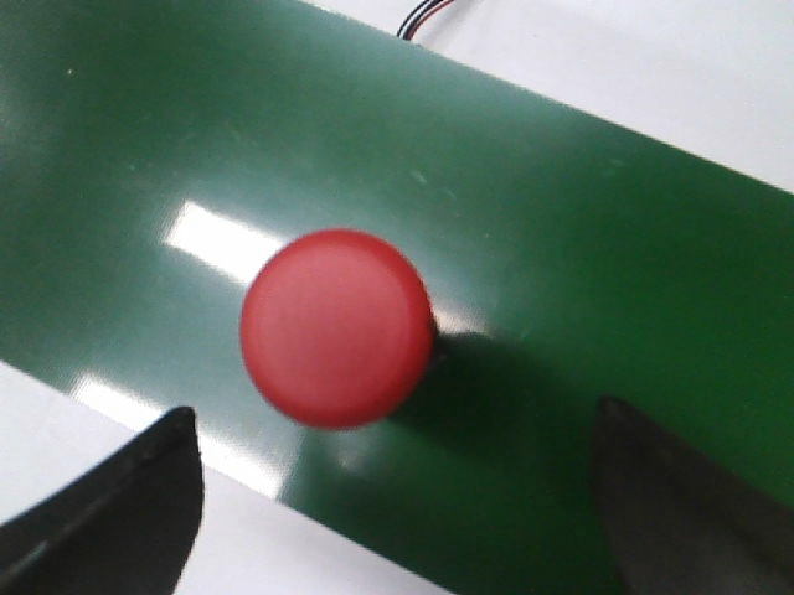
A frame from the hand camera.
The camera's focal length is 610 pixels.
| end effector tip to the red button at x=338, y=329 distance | 1.5 in. |
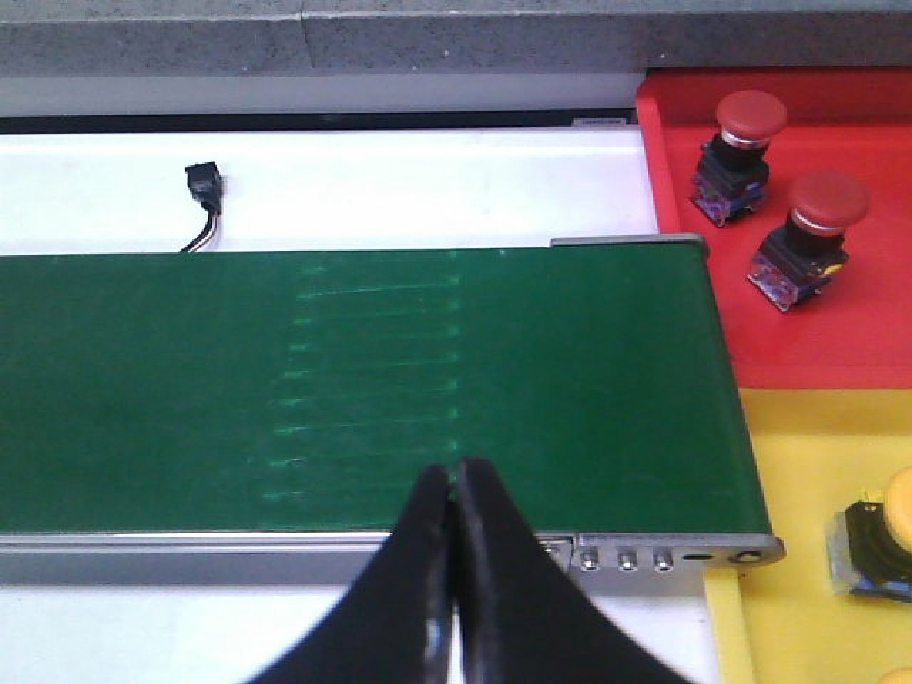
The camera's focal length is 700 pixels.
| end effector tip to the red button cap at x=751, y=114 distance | 13.9 in. |
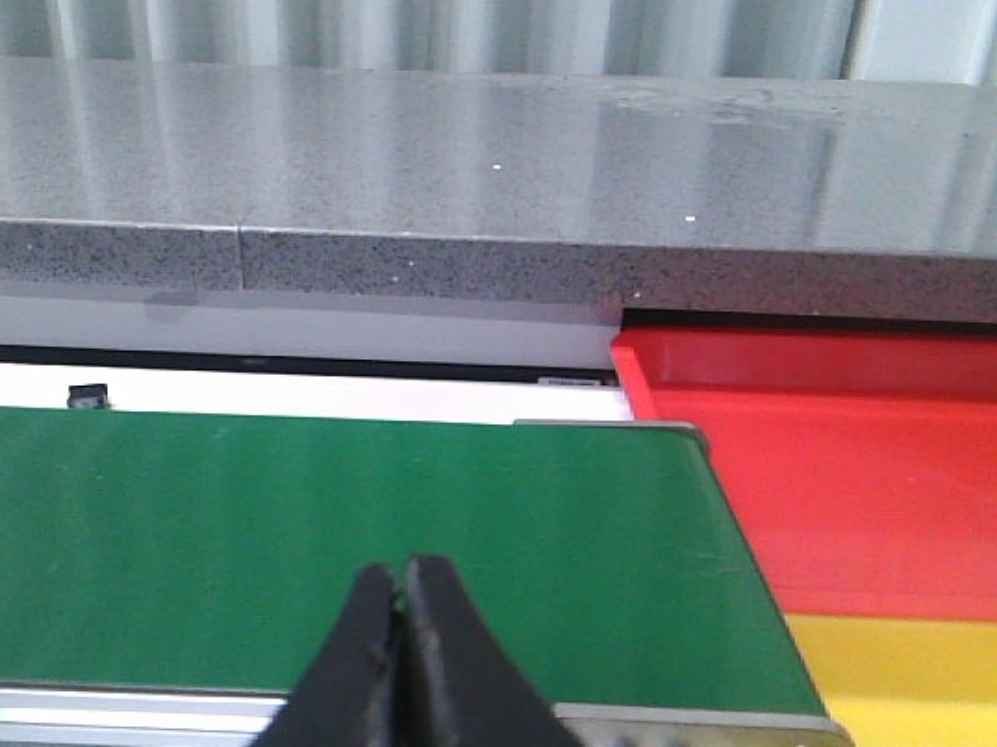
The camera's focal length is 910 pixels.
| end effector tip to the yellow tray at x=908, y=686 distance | 11.5 in. |
